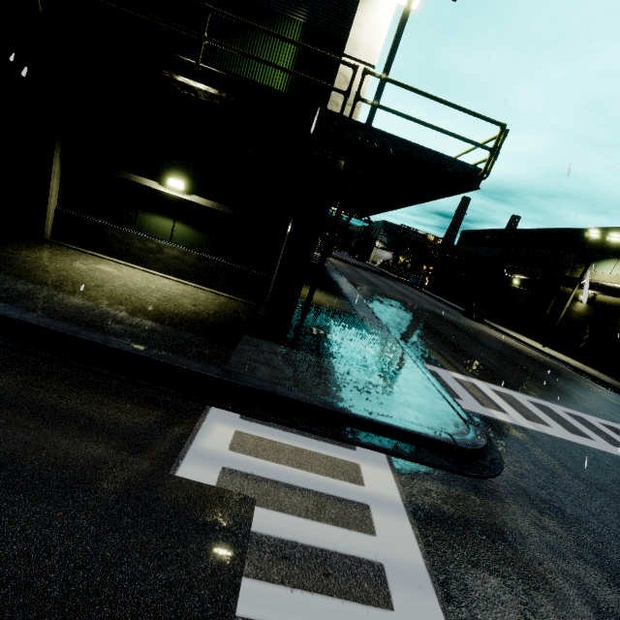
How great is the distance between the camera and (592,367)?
77.9 feet

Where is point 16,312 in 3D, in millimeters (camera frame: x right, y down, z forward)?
(-4623, 38, 4891)

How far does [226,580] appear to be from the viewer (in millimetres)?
2588

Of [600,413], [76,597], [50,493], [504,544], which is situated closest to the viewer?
[76,597]

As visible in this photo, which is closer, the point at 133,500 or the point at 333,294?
the point at 133,500

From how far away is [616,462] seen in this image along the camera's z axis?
7852 millimetres

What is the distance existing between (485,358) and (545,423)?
638 cm

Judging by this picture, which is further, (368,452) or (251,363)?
(251,363)

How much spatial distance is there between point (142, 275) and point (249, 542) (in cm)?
853

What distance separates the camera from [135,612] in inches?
87.2

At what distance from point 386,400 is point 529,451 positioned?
11.7 ft

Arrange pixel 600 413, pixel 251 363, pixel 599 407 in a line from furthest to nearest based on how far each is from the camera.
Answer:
pixel 599 407 > pixel 600 413 > pixel 251 363

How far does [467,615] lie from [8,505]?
4.25 metres

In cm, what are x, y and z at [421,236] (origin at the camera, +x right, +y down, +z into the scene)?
(1799, -1176, 4984)

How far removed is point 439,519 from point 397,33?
427 inches

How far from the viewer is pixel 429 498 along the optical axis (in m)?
4.35

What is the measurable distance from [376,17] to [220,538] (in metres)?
11.6

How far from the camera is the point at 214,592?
248cm

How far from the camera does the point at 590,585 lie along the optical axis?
3.80 m

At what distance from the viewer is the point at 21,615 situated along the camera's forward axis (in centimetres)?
202

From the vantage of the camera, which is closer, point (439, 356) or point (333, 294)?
point (439, 356)

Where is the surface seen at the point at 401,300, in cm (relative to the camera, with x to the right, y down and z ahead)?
(807, -81, 2731)

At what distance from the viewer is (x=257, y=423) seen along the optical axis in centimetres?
467
